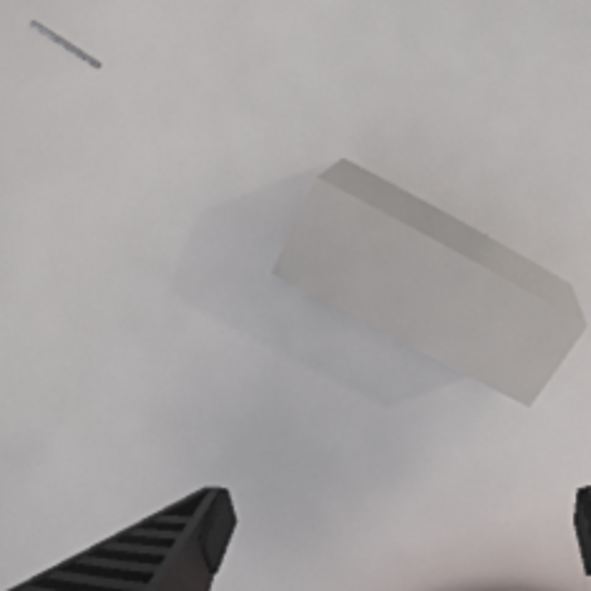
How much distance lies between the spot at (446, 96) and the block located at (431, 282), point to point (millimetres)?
about 73 millimetres

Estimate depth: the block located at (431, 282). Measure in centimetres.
about 20.6 centimetres

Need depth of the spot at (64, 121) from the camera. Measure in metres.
about 0.269 metres

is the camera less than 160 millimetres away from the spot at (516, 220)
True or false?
false

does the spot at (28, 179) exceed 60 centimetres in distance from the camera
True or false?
false

